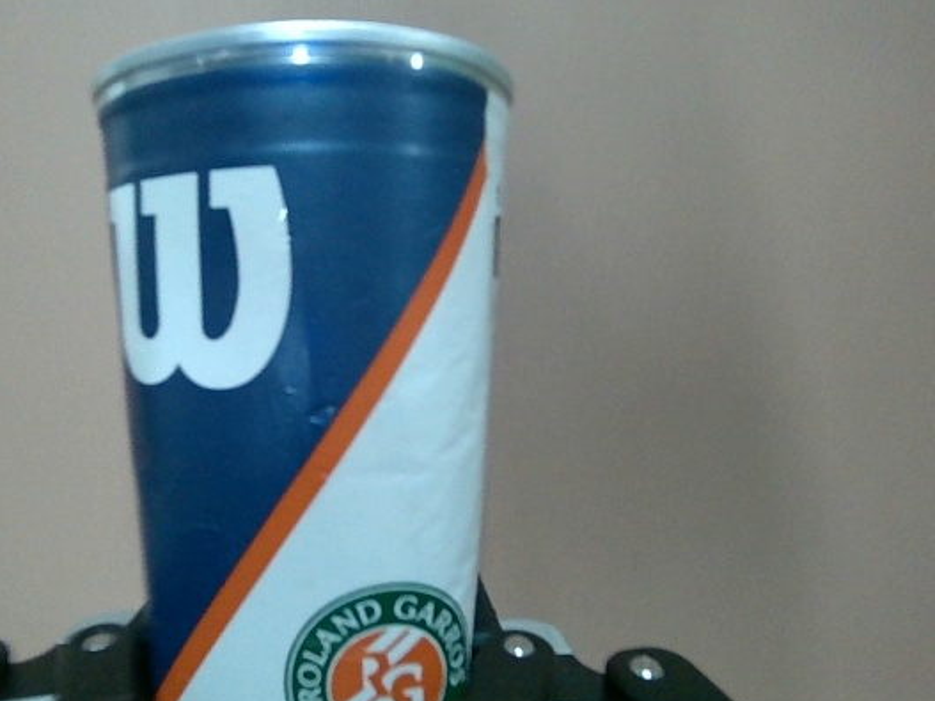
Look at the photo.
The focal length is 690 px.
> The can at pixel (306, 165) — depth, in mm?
89
